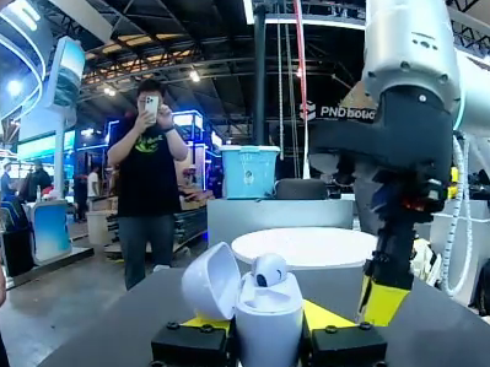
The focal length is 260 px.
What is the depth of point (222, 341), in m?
0.08
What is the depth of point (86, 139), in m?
5.07
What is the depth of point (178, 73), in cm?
539.8
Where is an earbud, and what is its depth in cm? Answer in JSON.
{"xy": [269, 269], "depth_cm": 10.1}
